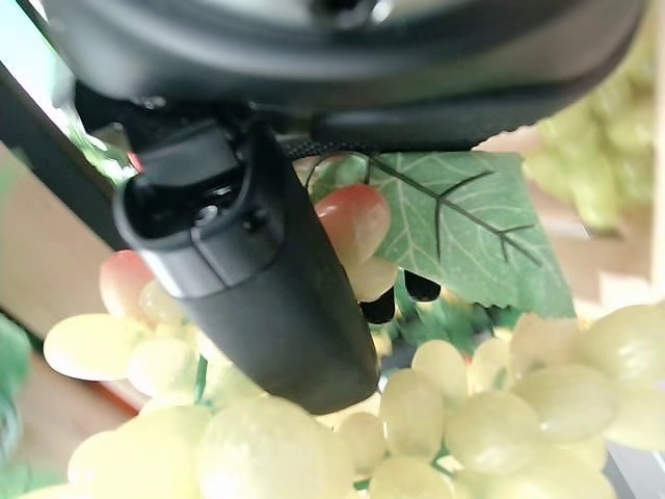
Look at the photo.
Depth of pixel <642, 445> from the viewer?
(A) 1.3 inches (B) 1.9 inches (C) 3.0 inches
C
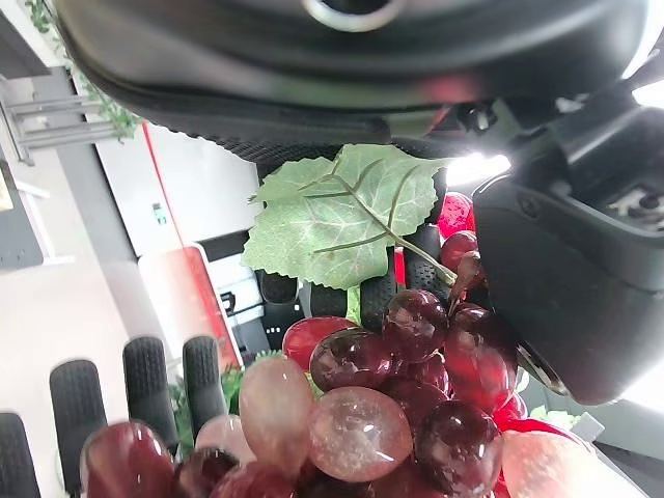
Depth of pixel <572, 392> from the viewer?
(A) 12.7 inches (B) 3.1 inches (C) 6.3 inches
B
